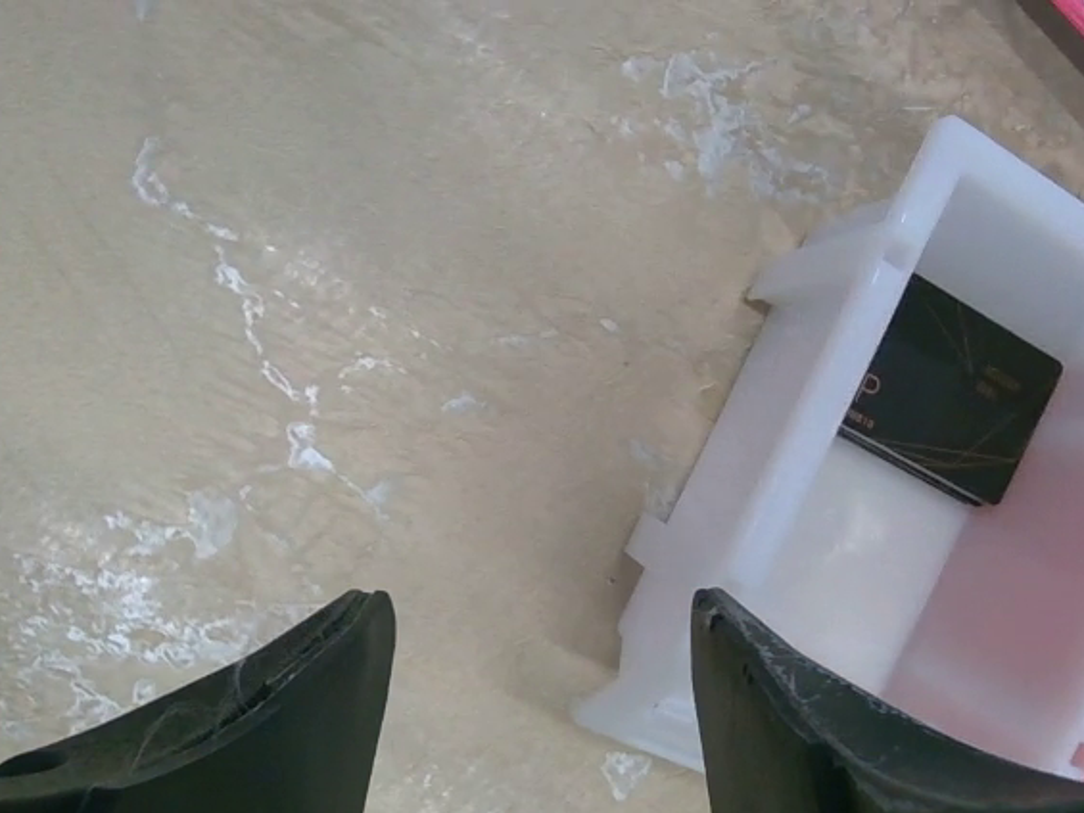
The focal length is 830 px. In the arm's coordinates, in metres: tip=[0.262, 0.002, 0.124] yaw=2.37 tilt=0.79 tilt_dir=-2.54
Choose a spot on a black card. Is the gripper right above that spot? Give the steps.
Black card: at (944, 413)
Spot straight below the gripper: (484, 528)
Gap right in the picture ≈ 0.148 m
Gap up in the picture ≈ 0.037 m
Picture right, in the arm's axes = (cos(yaw), sin(yaw)) = (cos(2.37), sin(2.37)) = (-0.717, 0.697)
Picture up, in the arm's axes = (-sin(yaw), cos(yaw)) = (-0.697, -0.717)
Move = gap right × picture right + gap up × picture up = 0.148 × (-0.717, 0.697) + 0.037 × (-0.697, -0.717) = (-0.132, 0.077) m
Target = tip + move = (0.262, 0.002) + (-0.132, 0.077) = (0.130, 0.079) m
Length of the move = √((-0.132)² + 0.077²) = 0.153 m
Lined up (within 0.02 m)? 0.153 ≥ 0.02, so no
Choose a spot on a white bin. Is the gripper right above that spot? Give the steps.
White bin: at (979, 612)
Spot straight below the gripper: (484, 528)
Gap right in the picture ≈ 0.156 m
Gap up in the picture ≈ -0.027 m
Picture right, in the arm's axes = (cos(yaw), sin(yaw)) = (cos(2.37), sin(2.37)) = (-0.717, 0.697)
Picture up, in the arm's axes = (-sin(yaw), cos(yaw)) = (-0.697, -0.717)
Move = gap right × picture right + gap up × picture up = 0.156 × (-0.717, 0.697) + (-0.027) × (-0.697, -0.717) = (-0.093, 0.128) m
Target = tip + move = (0.262, 0.002) + (-0.093, 0.128) = (0.169, 0.130) m
Length of the move = √((-0.093)² + 0.128²) = 0.158 m
Lined up (within 0.02 m)? 0.158 ≥ 0.02, so no
